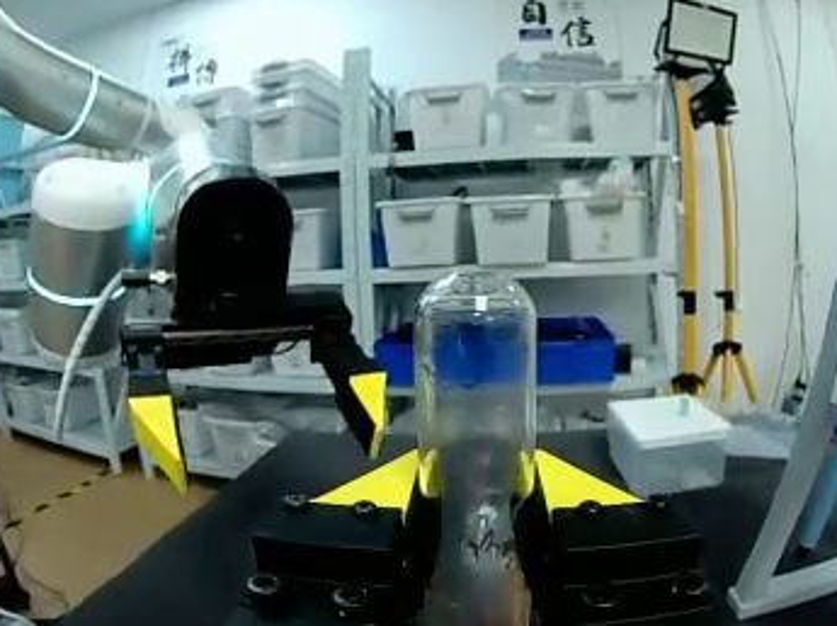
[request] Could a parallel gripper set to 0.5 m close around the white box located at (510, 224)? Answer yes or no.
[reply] Yes
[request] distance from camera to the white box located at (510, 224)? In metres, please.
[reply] 1.7
